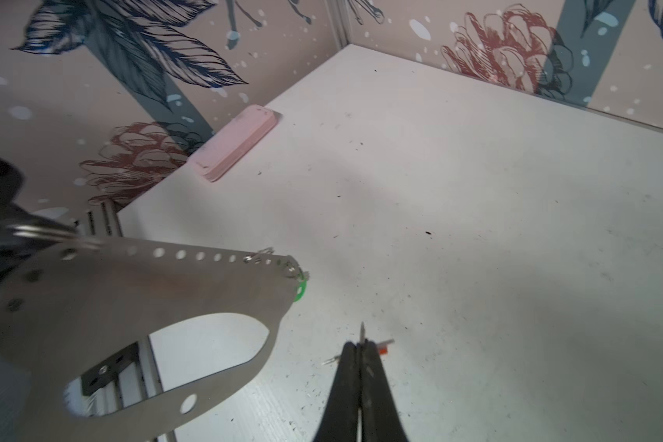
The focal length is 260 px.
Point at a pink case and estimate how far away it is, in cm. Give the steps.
Position in the image: (251, 125)
Edges: (198, 172), (269, 109)
Size in the image = sqrt((269 - 198)^2 + (172 - 109)^2) = 95 px
Real size: about 19.9 cm
Depth = focal length * real size / size in the image = 260 * 19.9 / 95 = 54.5 cm
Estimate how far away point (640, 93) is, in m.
0.399
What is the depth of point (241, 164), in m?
0.562
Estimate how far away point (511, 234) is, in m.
0.344
